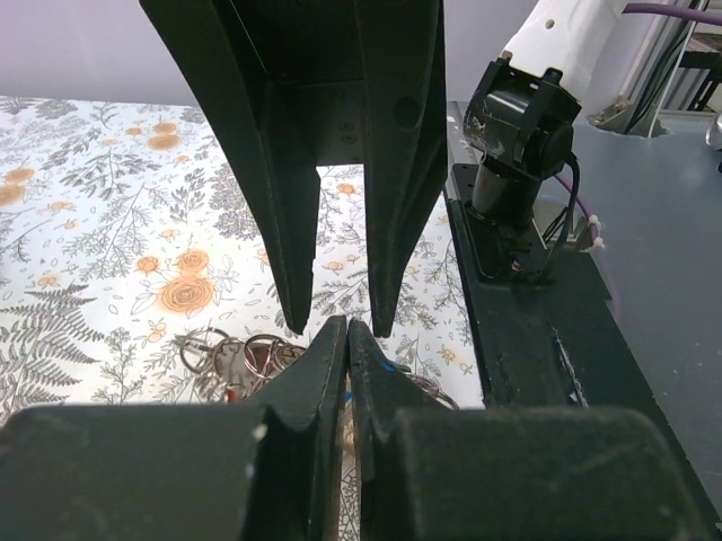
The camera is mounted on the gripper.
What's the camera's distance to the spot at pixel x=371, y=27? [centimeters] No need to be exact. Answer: 11 centimeters
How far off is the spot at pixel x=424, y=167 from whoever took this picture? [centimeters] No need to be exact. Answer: 17 centimeters
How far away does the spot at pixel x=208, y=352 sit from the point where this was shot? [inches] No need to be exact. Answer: 13 inches
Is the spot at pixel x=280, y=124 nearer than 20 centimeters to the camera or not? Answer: yes
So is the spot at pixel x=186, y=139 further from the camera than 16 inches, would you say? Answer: yes
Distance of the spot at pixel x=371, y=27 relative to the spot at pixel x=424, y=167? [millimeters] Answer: 63 millimeters
